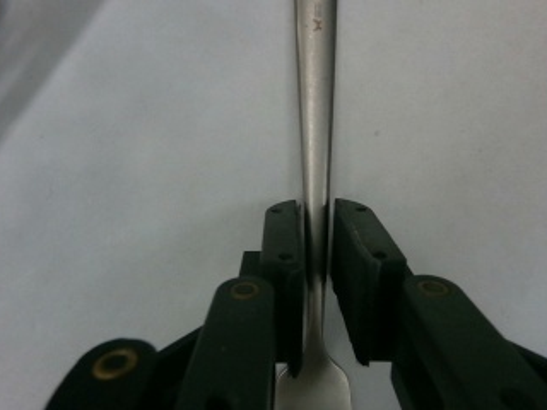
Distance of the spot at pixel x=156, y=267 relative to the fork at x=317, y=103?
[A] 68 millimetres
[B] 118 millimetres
[A] 68 millimetres

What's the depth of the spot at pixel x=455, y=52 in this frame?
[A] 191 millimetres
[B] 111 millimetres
[B] 111 millimetres

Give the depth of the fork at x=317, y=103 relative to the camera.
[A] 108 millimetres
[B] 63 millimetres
[A] 108 millimetres

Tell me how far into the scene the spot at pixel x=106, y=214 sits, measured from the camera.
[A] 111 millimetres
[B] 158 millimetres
[A] 111 millimetres

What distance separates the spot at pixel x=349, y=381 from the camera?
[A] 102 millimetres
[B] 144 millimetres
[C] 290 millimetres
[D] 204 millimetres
[A] 102 millimetres

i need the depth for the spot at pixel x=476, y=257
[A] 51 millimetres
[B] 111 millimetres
[B] 111 millimetres

